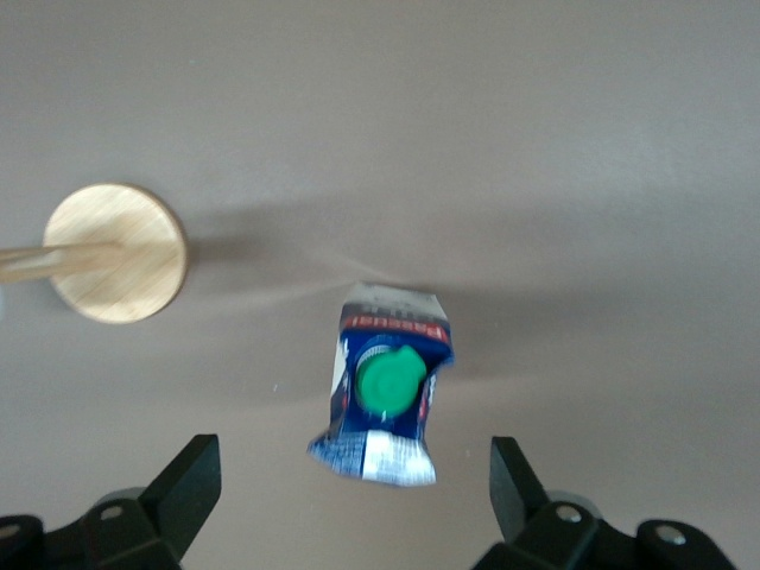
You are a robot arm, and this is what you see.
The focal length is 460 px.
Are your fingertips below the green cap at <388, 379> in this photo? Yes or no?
yes
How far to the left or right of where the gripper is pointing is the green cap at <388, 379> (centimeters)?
1.3 cm right
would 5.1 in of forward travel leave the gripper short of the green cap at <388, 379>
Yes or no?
no
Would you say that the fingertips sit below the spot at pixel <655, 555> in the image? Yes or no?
no
